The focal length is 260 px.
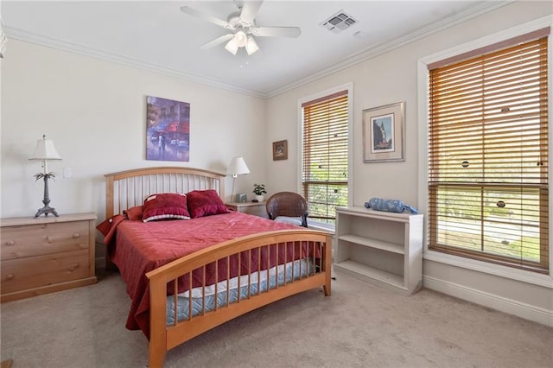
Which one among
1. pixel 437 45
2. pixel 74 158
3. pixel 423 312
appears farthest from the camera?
pixel 74 158

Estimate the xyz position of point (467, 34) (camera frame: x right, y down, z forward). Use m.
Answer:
(1.83, -1.43, 2.48)

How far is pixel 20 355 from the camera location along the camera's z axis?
169 centimetres

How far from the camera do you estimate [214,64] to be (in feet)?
12.0

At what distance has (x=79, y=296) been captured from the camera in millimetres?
2520

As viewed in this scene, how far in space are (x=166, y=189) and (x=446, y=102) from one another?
3697 mm

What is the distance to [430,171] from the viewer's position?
276 cm

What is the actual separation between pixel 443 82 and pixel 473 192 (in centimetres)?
117

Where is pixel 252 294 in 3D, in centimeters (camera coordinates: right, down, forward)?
(-19, 87, 203)

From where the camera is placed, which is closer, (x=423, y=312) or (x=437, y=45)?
(x=423, y=312)

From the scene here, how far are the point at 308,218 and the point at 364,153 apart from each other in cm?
142

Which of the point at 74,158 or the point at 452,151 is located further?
the point at 74,158

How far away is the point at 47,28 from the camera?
109 inches

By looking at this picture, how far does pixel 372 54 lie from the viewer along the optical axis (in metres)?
3.21

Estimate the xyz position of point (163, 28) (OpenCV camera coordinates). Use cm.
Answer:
(-121, -167, 277)

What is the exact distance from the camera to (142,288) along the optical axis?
63.1 inches

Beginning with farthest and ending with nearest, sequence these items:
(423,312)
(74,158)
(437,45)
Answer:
(74,158) → (437,45) → (423,312)

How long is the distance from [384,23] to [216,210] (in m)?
2.94

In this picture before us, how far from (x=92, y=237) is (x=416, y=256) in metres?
3.46

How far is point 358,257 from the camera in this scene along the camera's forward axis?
338 cm

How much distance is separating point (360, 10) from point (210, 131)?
276 cm

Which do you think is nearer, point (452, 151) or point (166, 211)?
point (452, 151)

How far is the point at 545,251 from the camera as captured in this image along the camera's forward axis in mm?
2113
